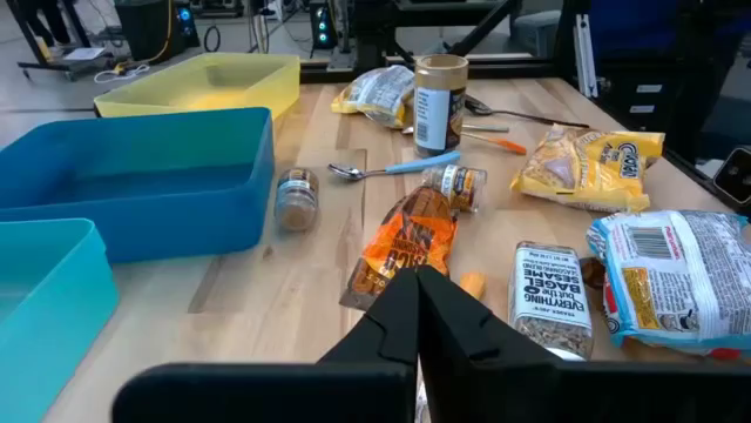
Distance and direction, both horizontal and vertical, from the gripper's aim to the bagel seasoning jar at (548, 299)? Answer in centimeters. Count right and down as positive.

[+9, +7]

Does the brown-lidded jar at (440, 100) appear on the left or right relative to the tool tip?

right

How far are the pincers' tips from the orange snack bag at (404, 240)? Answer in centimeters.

21

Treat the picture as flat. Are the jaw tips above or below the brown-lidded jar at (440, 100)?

below

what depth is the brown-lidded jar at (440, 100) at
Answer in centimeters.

42

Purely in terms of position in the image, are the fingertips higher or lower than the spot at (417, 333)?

higher

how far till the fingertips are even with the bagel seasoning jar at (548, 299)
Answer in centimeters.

11

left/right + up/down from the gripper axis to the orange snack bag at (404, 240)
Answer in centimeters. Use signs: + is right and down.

[+1, +7]

